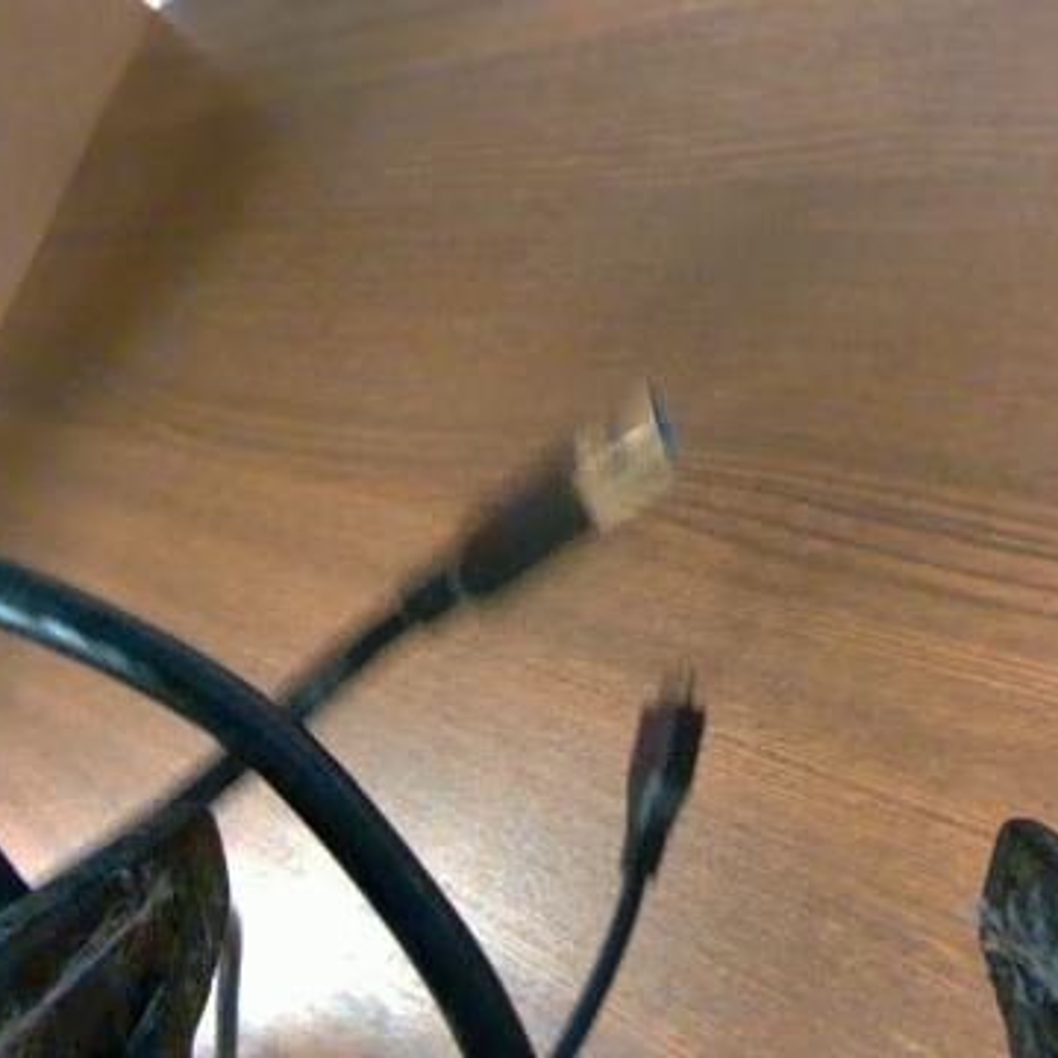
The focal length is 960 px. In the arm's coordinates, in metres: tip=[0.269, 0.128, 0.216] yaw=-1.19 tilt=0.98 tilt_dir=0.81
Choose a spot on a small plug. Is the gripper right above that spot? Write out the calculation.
Small plug: pixel (668, 739)
Where the gripper would land: (1032, 930)
Offset right in the picture ≈ -0.116 m
Offset up in the picture ≈ 0.067 m
Picture right, in the arm's axes = (cos(yaw), sin(yaw)) = (cos(-1.19), sin(-1.19)) = (0.372, -0.928)
Picture up, in the arm's axes = (-sin(yaw), cos(yaw)) = (0.928, 0.372)
Move = offset right * picture right + offset up * picture up = -0.116 * (0.372, -0.928) + 0.067 * (0.928, 0.372) = (0.019, 0.133) m
New position = tip + move = (0.269, 0.128) + (0.019, 0.133) = (0.288, 0.261) m
Length of the move = sqrt(0.019^2 + 0.133^2) = 0.134 m
Lined up (within 0.02 m)? 0.134 >= 0.02, so no
